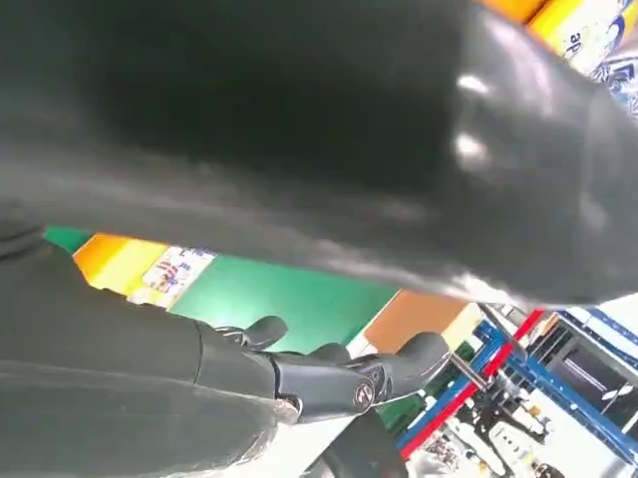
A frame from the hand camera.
<question>Along the viewing direction, how far away is the point at (494, 440) (cm)? Leave out the unit.</question>
<answer>314</answer>
<question>Is the point at (437, 311) or is the point at (520, 392) the farther one from the camera?</question>
<answer>point at (520, 392)</answer>
<question>How far back from the lens is the point at (303, 279) (cm)? Leave out the unit.</question>
<answer>58</answer>
<question>what's the real distance the point at (520, 392) to the point at (525, 432)
I need it in cm. Leave out the unit.</question>
<answer>29</answer>
<question>Compute the depth of the point at (532, 418) in camera coordinates. I need it in cm. Leave out the unit.</question>
<answer>313</answer>
<question>Depth to the point at (525, 432), please. I need it in cm. Leave out the unit.</question>
<answer>306</answer>
<question>Say the depth of the point at (515, 456). I need it in cm. Leave out the unit.</question>
<answer>304</answer>
